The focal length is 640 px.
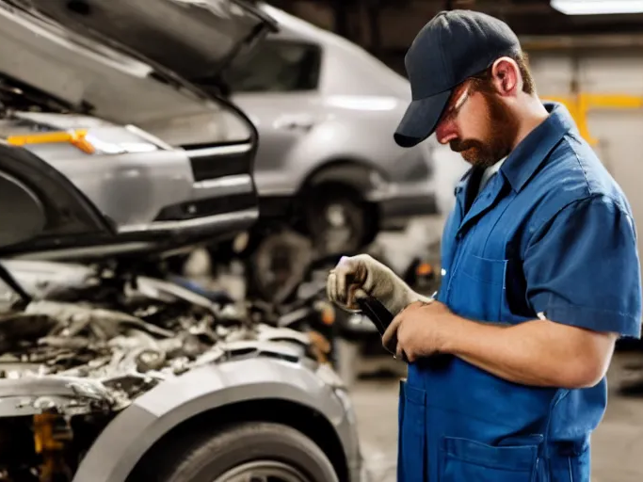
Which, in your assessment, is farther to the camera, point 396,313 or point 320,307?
point 320,307

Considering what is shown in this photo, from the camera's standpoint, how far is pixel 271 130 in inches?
94.4

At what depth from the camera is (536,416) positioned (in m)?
1.16

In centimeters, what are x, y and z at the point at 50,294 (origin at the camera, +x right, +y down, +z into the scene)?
(-97, 19, 229)

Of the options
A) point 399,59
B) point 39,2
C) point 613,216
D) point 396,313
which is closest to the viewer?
point 613,216

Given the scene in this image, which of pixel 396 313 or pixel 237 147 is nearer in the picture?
pixel 396 313

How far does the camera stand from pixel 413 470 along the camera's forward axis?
134 cm

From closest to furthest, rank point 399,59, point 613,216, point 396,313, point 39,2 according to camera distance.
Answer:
point 613,216, point 396,313, point 39,2, point 399,59

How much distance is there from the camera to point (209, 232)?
229 centimetres

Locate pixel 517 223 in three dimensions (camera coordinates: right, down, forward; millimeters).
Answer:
(344, -31, 1123)

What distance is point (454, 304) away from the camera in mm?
1237

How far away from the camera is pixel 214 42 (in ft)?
7.36

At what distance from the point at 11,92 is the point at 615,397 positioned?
10.3ft

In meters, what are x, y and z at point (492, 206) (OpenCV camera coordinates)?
(0.32, -0.06, 1.21)

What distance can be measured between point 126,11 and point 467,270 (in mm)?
1515

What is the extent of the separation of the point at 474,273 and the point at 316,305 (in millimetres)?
1450

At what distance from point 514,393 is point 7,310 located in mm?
1758

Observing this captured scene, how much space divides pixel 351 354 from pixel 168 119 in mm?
1681

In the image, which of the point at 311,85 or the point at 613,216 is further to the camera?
the point at 311,85

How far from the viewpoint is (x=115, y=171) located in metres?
2.04

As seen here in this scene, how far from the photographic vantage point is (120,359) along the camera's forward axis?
1947 mm

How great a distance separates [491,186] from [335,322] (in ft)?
5.25

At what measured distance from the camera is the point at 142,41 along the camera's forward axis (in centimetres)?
214
